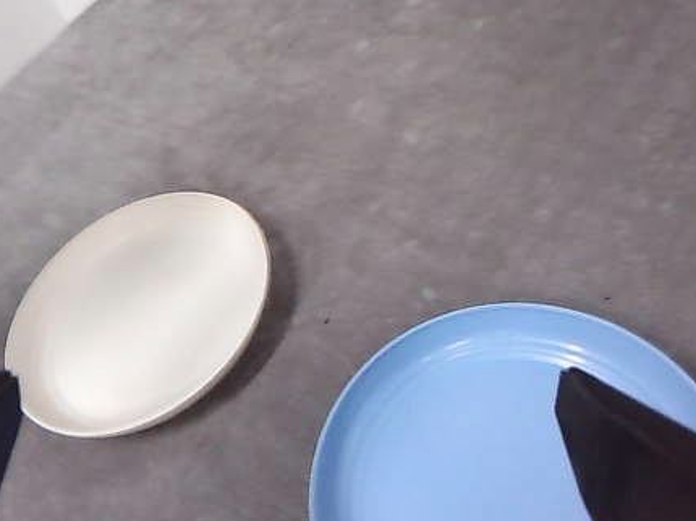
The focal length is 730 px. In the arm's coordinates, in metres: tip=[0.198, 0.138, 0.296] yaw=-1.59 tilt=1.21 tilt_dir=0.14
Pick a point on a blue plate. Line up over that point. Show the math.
Blue plate: at (486, 465)
Going straight down, the gripper lands: below the picture
Error right in the picture ≈ 0.004 m
Error up in the picture ≈ 0.116 m
Picture right, in the arm's axes = (cos(yaw), sin(yaw)) = (cos(-1.59), sin(-1.59)) = (-0.019, -1.000)
Picture up, in the arm's axes = (-sin(yaw), cos(yaw)) = (1.000, -0.019)
Move = error right * picture right + error up * picture up = 0.004 * (-0.019, -1.000) + 0.116 * (1.000, -0.019) = (0.116, -0.006) m
Goal = tip + move = (0.198, 0.138) + (0.116, -0.006) = (0.314, 0.132) m
Length of the move = sqrt(0.116^2 + (-0.006)^2) = 0.116 m
Lined up to begin with (within 0.02 m)? 0.116 >= 0.02, so no
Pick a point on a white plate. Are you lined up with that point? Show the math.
White plate: at (143, 308)
Going straight down, the gripper lands: below the picture
Error right in the picture ≈ -0.213 m
Error up in the picture ≈ 0.271 m
Picture right, in the arm's axes = (cos(yaw), sin(yaw)) = (cos(-1.59), sin(-1.59)) = (-0.019, -1.000)
Picture up, in the arm's axes = (-sin(yaw), cos(yaw)) = (1.000, -0.019)
Move = error right * picture right + error up * picture up = -0.213 * (-0.019, -1.000) + 0.271 * (1.000, -0.019) = (0.275, 0.208) m
Goal = tip + move = (0.198, 0.138) + (0.275, 0.208) = (0.473, 0.346) m
Length of the move = sqrt(0.275^2 + 0.208^2) = 0.345 m
Lined up (within 0.02 m)? 0.345 >= 0.02, so no
